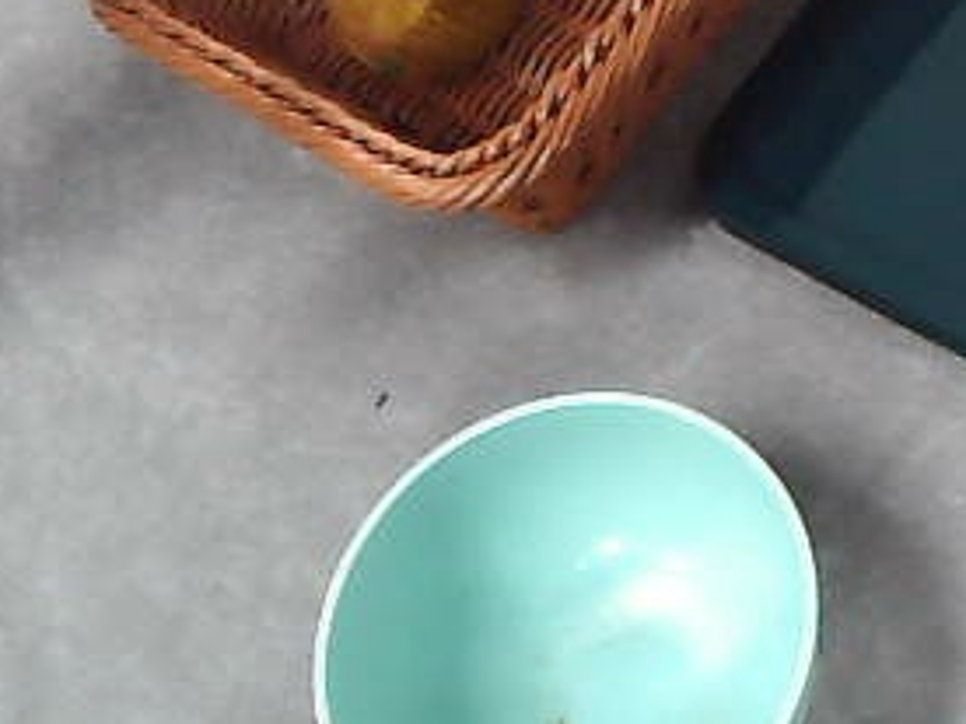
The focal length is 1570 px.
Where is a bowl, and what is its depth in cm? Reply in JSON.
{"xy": [565, 641], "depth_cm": 41.0}
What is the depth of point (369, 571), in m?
0.374
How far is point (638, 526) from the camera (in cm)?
40.3
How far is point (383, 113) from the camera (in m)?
0.499
